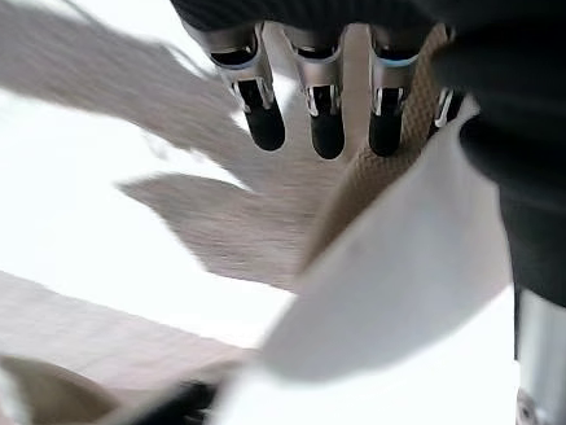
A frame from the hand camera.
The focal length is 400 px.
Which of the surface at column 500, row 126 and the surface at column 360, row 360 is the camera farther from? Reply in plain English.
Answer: The farther one is the surface at column 360, row 360.
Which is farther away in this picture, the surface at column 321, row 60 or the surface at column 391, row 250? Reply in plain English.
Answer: Looks like the surface at column 321, row 60.
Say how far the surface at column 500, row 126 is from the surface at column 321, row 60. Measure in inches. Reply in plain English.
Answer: 4.1 inches
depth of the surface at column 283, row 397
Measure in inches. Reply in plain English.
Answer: The depth is 5.3 inches.
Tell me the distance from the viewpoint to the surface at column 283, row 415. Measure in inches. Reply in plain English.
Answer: Maybe 5.4 inches.
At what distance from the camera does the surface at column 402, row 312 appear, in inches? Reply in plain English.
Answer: 4.7 inches or so.
